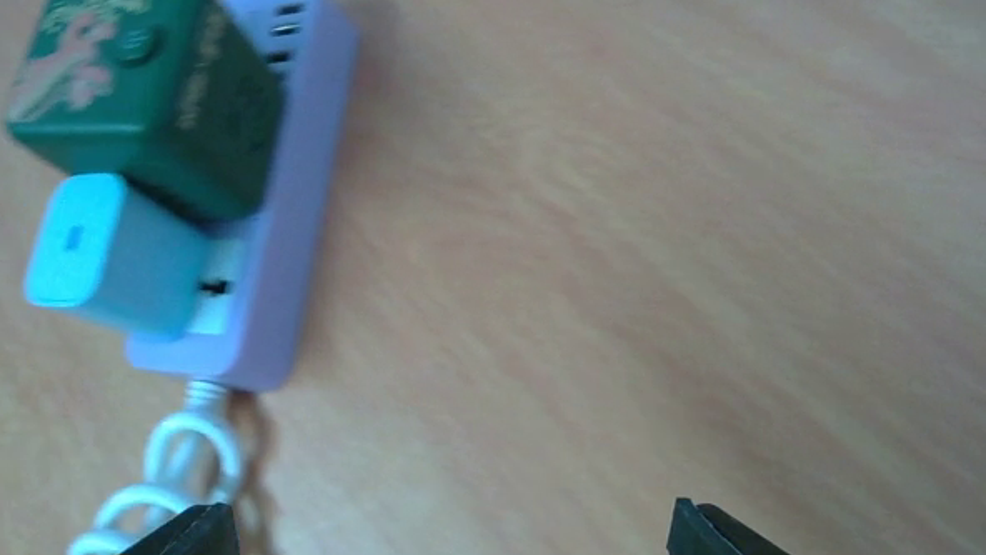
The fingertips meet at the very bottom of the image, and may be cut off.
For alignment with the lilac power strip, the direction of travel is left.
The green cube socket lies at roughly 17.7 centimeters from the camera.
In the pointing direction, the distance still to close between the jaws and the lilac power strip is 11.8 centimeters.
